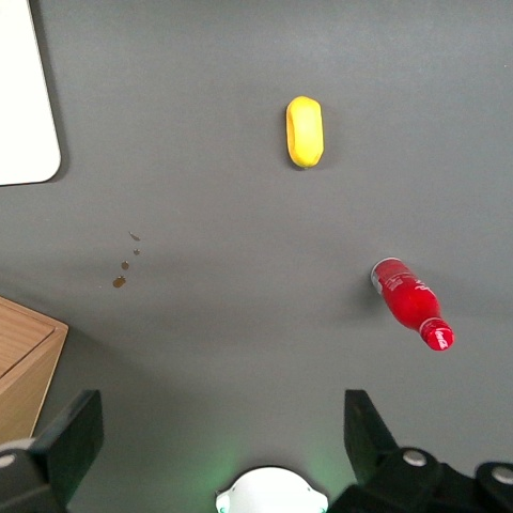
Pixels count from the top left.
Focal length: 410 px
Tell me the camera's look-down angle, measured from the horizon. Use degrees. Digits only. 73
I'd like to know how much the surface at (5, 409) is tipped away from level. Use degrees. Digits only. 88
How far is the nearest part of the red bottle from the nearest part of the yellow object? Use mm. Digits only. 163
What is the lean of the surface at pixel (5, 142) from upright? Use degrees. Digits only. 89
